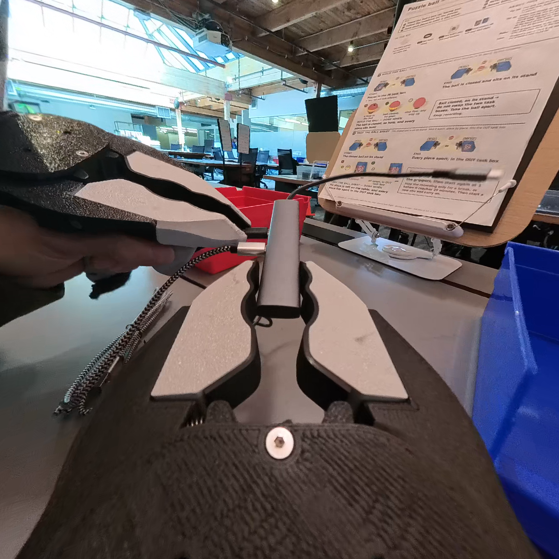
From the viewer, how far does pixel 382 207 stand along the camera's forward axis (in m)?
0.41

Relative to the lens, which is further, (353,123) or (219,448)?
(353,123)

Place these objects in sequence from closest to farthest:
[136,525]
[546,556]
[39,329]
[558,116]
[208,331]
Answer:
[136,525]
[208,331]
[546,556]
[39,329]
[558,116]

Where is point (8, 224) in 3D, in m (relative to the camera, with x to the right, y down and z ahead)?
(-0.152, -0.031, 0.132)

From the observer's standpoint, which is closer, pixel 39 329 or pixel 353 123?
pixel 39 329

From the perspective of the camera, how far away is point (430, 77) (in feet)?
1.36

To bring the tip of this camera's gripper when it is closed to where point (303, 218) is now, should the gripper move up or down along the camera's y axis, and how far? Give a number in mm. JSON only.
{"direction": "up", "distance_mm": 131}

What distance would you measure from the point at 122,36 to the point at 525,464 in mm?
7714

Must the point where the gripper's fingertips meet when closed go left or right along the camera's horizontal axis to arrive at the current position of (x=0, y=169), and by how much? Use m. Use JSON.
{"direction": "left", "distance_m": 0.129}

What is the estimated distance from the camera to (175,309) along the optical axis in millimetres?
286

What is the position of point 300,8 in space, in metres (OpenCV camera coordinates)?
(0.390, -4.945, 4.272)

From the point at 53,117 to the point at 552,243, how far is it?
1827 mm

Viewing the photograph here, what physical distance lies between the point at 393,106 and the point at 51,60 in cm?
735.7

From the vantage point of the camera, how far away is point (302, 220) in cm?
53.7

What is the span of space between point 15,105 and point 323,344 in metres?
7.41

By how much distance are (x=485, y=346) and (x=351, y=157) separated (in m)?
0.40

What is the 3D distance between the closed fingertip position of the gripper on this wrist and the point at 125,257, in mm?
102

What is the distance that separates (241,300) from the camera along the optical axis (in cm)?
9.7

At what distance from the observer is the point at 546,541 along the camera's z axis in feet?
0.35

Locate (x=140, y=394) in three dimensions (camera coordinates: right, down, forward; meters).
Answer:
(-0.037, 0.031, 0.063)

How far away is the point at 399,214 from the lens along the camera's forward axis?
0.39 metres

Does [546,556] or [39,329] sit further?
[39,329]

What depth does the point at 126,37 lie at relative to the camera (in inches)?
190.81

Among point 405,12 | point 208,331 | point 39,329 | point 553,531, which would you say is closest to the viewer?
point 208,331

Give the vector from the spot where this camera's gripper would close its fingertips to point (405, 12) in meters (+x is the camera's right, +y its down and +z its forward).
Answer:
(0.258, -0.541, 0.337)

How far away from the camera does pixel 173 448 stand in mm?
49

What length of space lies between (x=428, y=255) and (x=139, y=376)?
23.02 inches
